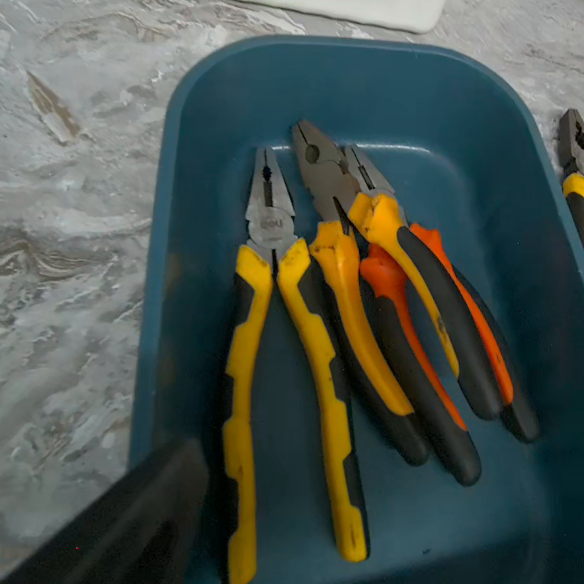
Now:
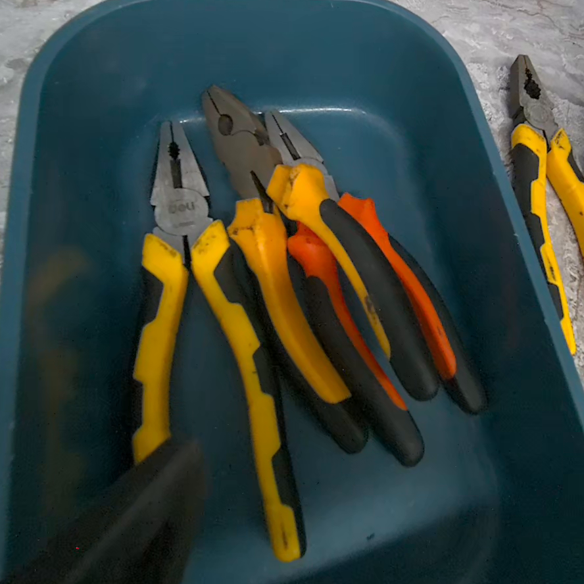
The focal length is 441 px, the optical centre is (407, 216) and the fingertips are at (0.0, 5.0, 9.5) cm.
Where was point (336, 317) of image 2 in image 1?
[403, 335]
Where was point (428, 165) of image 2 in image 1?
[488, 205]
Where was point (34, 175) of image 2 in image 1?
[173, 187]
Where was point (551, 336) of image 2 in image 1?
out of view
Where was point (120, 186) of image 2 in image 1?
[219, 201]
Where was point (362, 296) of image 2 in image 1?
[433, 316]
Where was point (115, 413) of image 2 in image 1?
[207, 403]
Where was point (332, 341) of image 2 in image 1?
[398, 357]
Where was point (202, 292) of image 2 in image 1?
[285, 301]
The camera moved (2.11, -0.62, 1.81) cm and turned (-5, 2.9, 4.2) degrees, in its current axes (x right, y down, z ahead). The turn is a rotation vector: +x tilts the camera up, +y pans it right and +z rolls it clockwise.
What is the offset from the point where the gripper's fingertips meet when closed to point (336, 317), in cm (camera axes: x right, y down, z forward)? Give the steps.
In image 1: (403, 335)
Lens distortion: small
With the camera's turn undone = (403, 335) rotated by (5, -2.9, -4.2) degrees = (388, 295)
Disparity in x = 388 − 336 = 52 px
Pixels from centre = 388 − 407 = -19 px
Depth = (focal length × move right − pixels from centre × move ahead) ÷ disparity = (441 × 2.11 − (-19) × 1.81) ÷ 52 = (930.51 − (-34.39)) ÷ 52 = 964.9 ÷ 52 = 18.6 cm
Right of the camera ≈ -3.0 cm
Down from the camera ≈ 4.0 cm
From the fingertips = (right, down, depth) − fingertips = (-3.0, 4.0, 18.6) − (0.0, 5.0, 9.5) = (-3.0, -1.0, 9.1) cm
If I closed now, would that point be between the fingertips? no
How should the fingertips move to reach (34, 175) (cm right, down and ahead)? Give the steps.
In image 1: (173, 187)
Lens distortion: small
With the camera's turn undone = (173, 187) rotated by (5, -2.9, -4.2) degrees = (139, 165)
Disparity in x = 139 − 34 = 105 px
Pixels from centre = 139 − 407 = -268 px
Depth = (focal length × move right − pixels from centre × move ahead) ÷ disparity = (441 × 2.11 − (-268) × 1.81) ÷ 105 = (930.51 − (-485.08)) ÷ 105 = 1415.59 ÷ 105 = 13.5 cm
Right of the camera ≈ -11.4 cm
Down from the camera ≈ -1.1 cm
From the fingertips = (right, down, depth) − fingertips = (-11.4, -1.1, 13.5) − (0.0, 5.0, 9.5) = (-11.4, -6.1, 4.0) cm
If I closed now, would that point be between the fingertips? no
